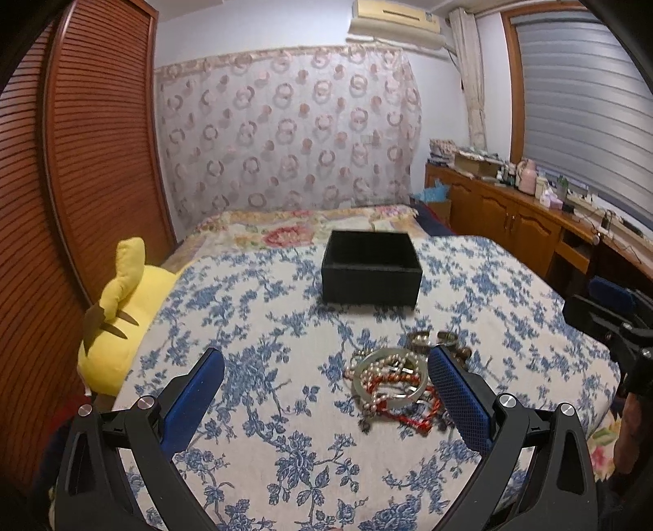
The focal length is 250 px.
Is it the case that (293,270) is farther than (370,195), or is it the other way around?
(370,195)

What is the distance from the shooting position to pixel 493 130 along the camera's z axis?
1533 mm

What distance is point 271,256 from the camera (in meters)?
0.465

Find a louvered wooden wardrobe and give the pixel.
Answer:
[81, 163]

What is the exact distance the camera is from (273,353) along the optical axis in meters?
0.267

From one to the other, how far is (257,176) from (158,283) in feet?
5.541

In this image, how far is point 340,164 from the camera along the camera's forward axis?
6.678ft

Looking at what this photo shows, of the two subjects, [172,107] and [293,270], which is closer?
[293,270]

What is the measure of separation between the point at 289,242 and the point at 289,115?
1311 mm

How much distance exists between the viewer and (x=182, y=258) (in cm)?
97.9

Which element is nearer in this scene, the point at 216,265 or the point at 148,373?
the point at 148,373

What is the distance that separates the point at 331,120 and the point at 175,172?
1430 millimetres

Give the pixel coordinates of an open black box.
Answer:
(371, 268)

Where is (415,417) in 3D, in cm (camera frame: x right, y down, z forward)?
(8.1, 12.6, 19.2)

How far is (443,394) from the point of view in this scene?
90 millimetres

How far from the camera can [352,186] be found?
2.155m

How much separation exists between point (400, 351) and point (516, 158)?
83.92 inches

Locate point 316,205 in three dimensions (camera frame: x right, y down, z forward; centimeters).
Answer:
(-8.8, -65.3, 220.6)

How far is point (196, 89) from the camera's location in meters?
1.443

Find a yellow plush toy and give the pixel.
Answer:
[118,322]
